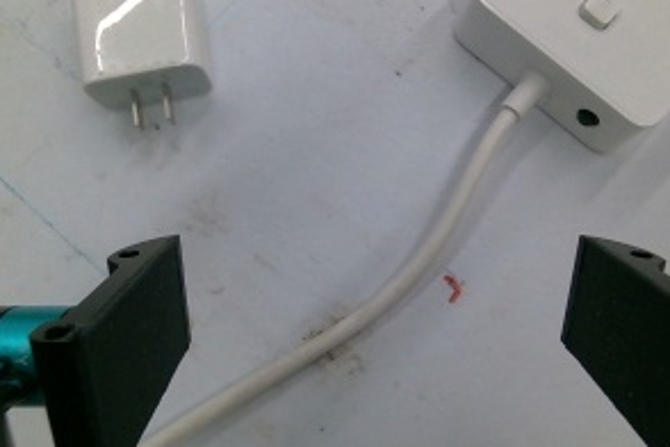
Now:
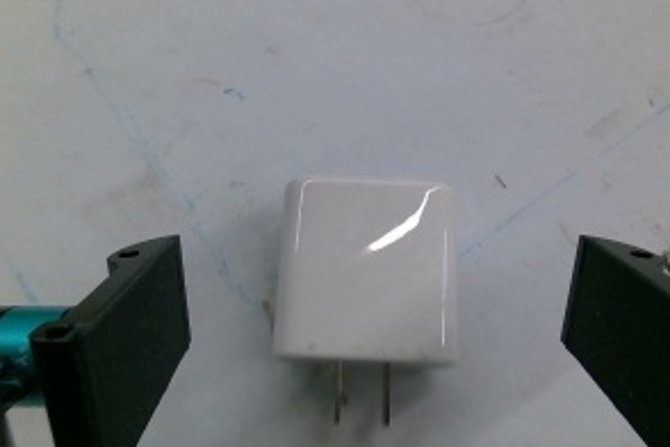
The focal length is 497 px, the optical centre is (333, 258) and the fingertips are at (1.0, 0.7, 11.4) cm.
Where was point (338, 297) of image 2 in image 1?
[113, 40]
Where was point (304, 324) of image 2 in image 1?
[93, 62]
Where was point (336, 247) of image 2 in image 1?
[105, 8]
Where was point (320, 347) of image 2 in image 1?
[106, 72]
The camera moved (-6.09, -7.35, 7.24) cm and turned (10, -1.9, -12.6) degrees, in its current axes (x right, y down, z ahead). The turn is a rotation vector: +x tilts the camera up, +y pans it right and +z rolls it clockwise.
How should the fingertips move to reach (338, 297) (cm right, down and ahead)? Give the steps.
Same point in image 1: (113, 40)
Lens distortion: small
Without the rotation = (113, 40) rotated by (-10, 1.9, 12.6) degrees = (185, 102)
Shift in y = 102 − 297 = -195 px
Pixels from centre = 102 − 258 = -156 px
Depth = (focal length × move down − pixels from centre × move ahead) ÷ shift = (497 × (-7.35) − (-156) × 7.24) ÷ (-195) = (-3652.95 − (-1129.44)) ÷ (-195) = -2523.51 ÷ (-195) = 12.9 cm
Right of the camera = (x − centre x) × depth ÷ focal length = (338 − 333) × 12.9 ÷ 497 = 0.1 cm
Down from the camera = (y − centre y) × depth ÷ focal length = (297 − 258) × 12.9 ÷ 497 = 1.0 cm
From the fingertips = (right, down, depth) − fingertips = (0.1, 1.0, 12.9) − (1.0, 0.7, 11.4) = (-0.9, 0.3, 1.5) cm
Between the fingers? maybe
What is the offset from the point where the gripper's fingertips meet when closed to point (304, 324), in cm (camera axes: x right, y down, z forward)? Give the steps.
Same point in image 1: (93, 62)
Lens distortion: small
Without the rotation = (93, 62) rotated by (-10, 1.9, 12.6) degrees = (162, 116)
Shift in y = 116 − 324 = -208 px
Pixels from centre = 116 − 258 = -142 px
Depth = (focal length × move down − pixels from centre × move ahead) ÷ shift = (497 × (-7.35) − (-142) × 7.24) ÷ (-208) = (-3652.95 − (-1028.08)) ÷ (-208) = -2624.87 ÷ (-208) = 12.6 cm
Right of the camera = (x − centre x) × depth ÷ focal length = (304 − 333) × 12.6 ÷ 497 = -0.7 cm
Down from the camera = (y − centre y) × depth ÷ focal length = (324 − 258) × 12.6 ÷ 497 = 1.7 cm
From the fingertips = (right, down, depth) − fingertips = (-0.7, 1.7, 12.6) − (1.0, 0.7, 11.4) = (-1.7, 1.0, 1.2) cm
Between the fingers? maybe
